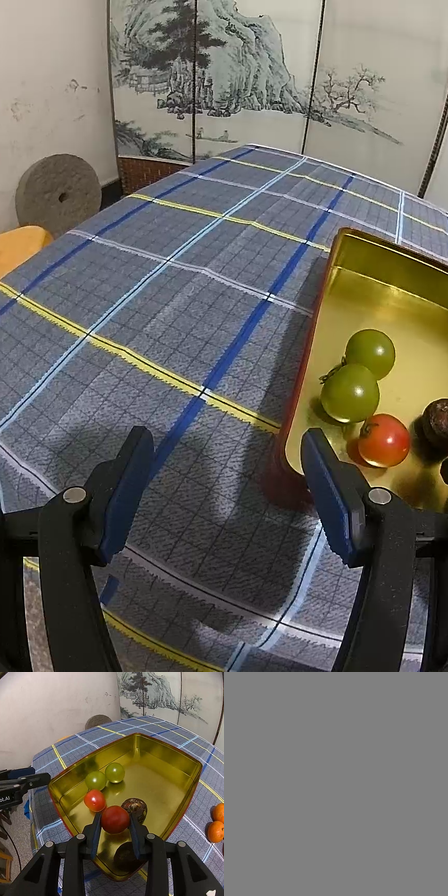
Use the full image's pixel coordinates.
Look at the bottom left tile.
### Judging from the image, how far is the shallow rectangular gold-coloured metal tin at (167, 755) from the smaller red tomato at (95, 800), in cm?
19 cm

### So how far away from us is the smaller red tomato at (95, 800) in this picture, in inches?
6 in

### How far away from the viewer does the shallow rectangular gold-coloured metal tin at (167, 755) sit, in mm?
211 mm

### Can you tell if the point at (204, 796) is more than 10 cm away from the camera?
yes

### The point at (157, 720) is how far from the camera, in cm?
47 cm

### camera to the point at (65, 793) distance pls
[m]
0.19 m

